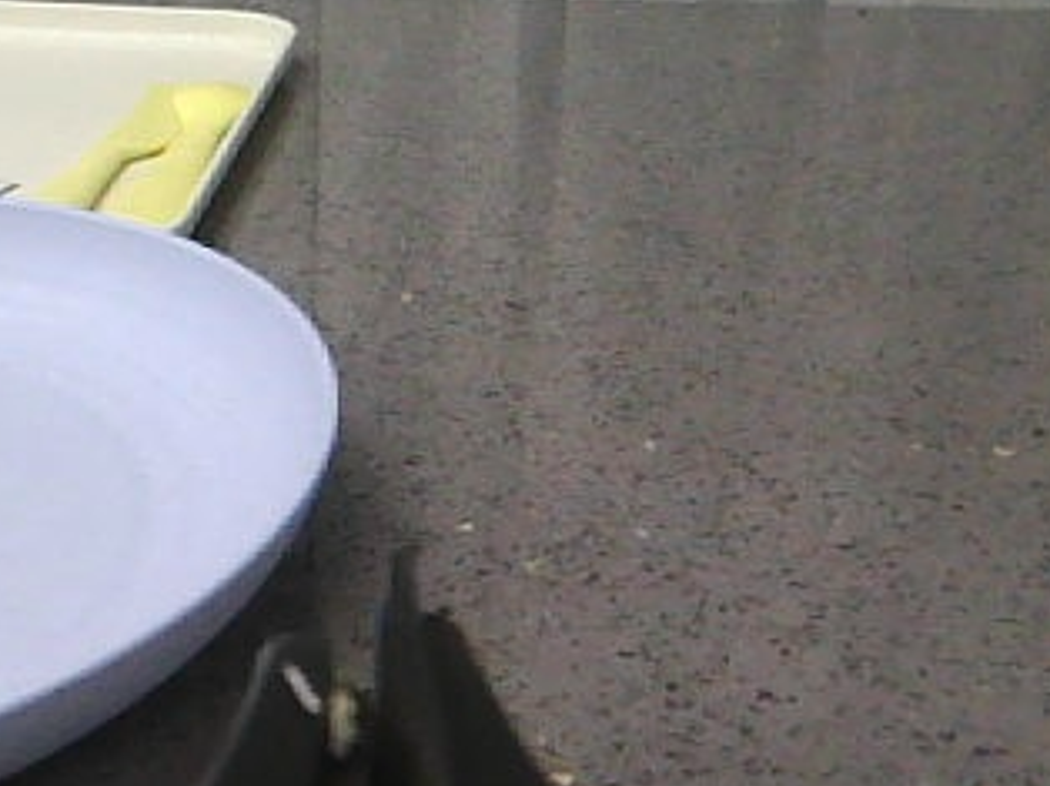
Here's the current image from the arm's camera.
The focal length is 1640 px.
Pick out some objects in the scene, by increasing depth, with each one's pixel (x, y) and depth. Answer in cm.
1. yellow knife: [162, 188], 47.9 cm
2. yellow knife: [155, 122], 54.6 cm

